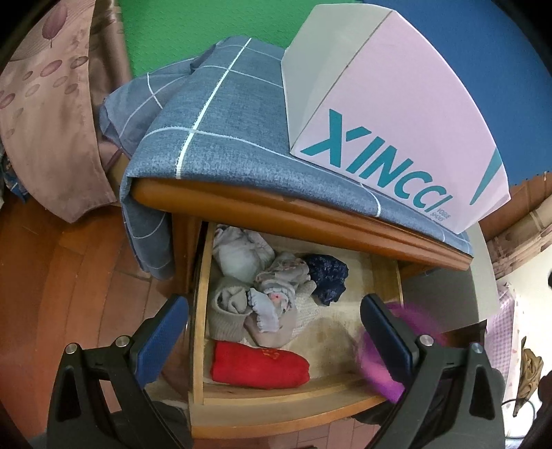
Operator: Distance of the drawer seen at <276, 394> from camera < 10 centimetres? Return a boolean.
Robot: False
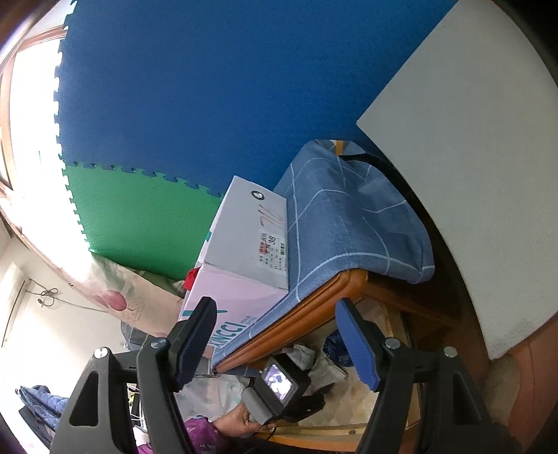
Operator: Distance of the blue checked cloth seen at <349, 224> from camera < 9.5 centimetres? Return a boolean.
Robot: False
